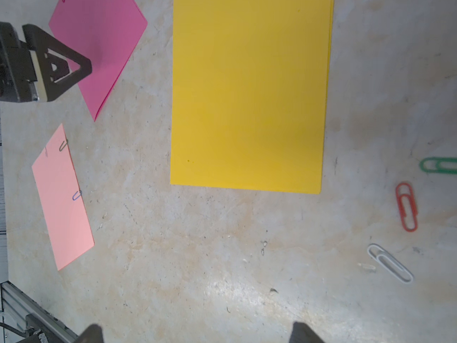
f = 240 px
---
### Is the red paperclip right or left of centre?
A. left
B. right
B

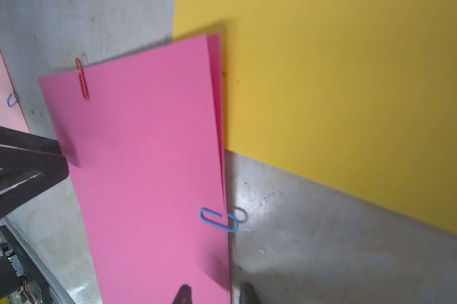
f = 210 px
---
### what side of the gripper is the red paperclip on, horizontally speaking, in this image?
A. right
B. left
B

